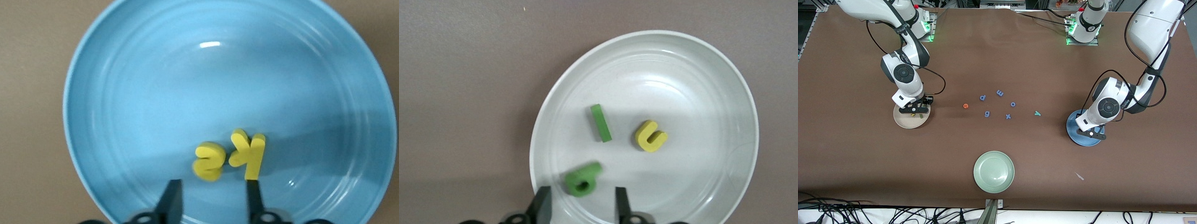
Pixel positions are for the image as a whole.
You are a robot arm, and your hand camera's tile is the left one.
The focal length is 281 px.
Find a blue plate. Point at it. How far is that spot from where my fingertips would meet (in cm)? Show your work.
Where the fingertips would meet: pixel (213, 195), depth ≈ 16.4 cm
Blue plate: pixel (215, 57), depth ≈ 17.0 cm
Forward = object depth − fingertip depth = 17.0 − 16.4 = 0.6 cm
Right of the fingertips ≈ 0.1 cm
Down from the fingertips ≈ -8.1 cm
Straight-line distance = √(forward² + right² + down²) = √(0.6² + 0.1² + (-8.1)²) = 8.1 cm
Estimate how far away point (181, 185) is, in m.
0.170
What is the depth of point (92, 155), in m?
0.188
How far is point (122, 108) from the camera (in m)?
0.185
